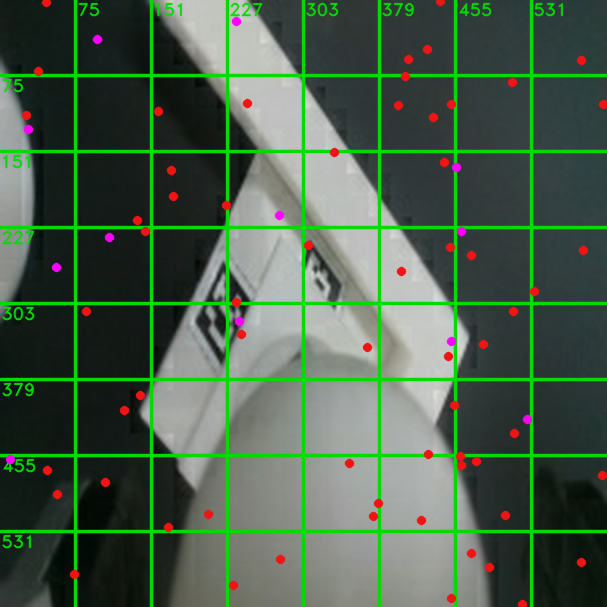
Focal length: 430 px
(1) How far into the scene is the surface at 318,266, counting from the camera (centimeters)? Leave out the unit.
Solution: 20.0
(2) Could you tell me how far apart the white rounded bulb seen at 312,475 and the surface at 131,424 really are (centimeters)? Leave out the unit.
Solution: 14.7
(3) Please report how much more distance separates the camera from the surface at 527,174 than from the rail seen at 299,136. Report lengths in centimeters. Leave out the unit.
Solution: 5.7
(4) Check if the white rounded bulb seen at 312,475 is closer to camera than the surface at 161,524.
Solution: yes
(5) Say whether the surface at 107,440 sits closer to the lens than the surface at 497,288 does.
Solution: yes
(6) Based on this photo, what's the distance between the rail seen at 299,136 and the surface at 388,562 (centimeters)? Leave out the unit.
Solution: 12.5
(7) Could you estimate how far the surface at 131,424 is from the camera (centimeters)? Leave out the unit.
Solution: 19.9
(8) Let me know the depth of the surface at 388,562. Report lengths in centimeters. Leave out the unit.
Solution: 7.5
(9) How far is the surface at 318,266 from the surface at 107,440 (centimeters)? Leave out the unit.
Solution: 10.7
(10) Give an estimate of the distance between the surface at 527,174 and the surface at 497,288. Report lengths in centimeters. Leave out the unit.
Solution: 3.9
